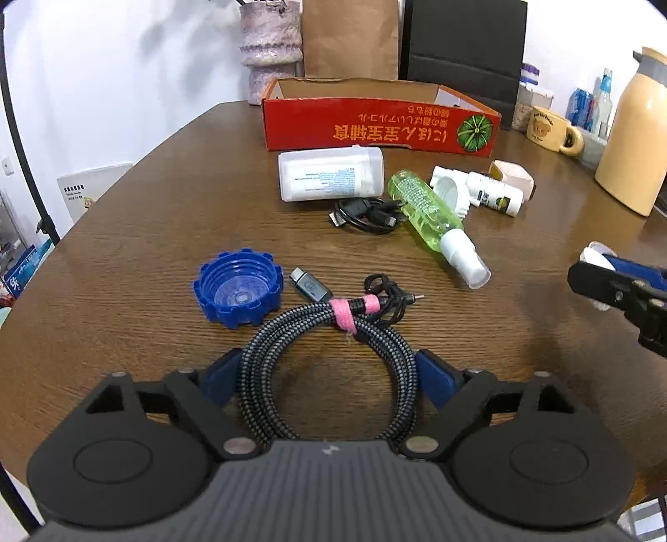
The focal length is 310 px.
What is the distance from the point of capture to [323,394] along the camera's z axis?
15.0 cm

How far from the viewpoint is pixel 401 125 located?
36.2 cm

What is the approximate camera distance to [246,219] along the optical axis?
0.260 meters

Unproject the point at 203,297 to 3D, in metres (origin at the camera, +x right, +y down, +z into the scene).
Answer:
(-0.071, 0.011, 0.163)

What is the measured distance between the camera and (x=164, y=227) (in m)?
0.254

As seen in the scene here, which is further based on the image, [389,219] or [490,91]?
[490,91]

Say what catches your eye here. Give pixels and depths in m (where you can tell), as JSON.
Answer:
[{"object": "blue cap", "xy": [238, 292], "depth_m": 0.180}, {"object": "table", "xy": [146, 233], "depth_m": 0.248}, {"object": "coiled braided cable", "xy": [329, 367]}]

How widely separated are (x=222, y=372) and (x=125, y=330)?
0.106m

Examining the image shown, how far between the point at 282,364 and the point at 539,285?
0.202 m

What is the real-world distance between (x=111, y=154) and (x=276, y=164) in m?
0.812

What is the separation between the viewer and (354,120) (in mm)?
354

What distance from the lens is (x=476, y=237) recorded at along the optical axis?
0.249 meters

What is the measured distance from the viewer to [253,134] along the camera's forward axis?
43.4 centimetres

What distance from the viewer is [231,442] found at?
0.060 m

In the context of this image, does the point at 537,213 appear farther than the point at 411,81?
No

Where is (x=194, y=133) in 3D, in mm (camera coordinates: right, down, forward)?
(-240, -254, 462)

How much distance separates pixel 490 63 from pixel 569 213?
0.408 m

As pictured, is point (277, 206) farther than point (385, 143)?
No
